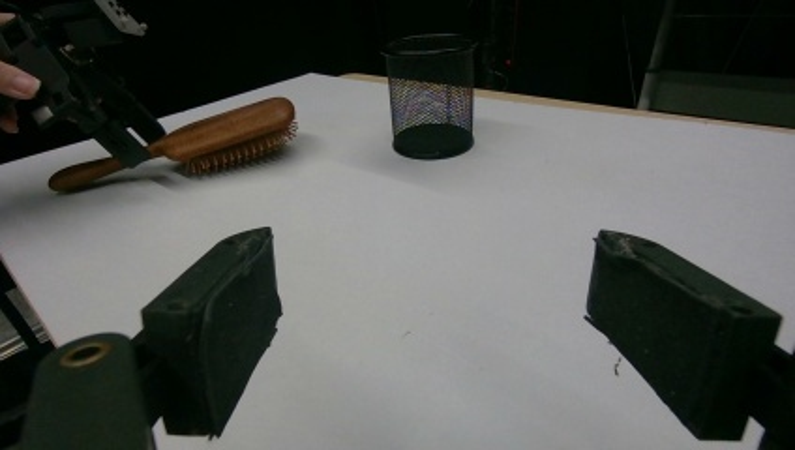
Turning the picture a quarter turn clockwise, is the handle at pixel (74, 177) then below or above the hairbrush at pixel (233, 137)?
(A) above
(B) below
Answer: (A) above
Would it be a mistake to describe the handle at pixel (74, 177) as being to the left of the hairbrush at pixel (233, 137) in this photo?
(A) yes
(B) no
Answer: (B) no
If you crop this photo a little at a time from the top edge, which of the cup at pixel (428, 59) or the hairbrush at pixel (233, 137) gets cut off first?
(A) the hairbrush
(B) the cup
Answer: (B) the cup
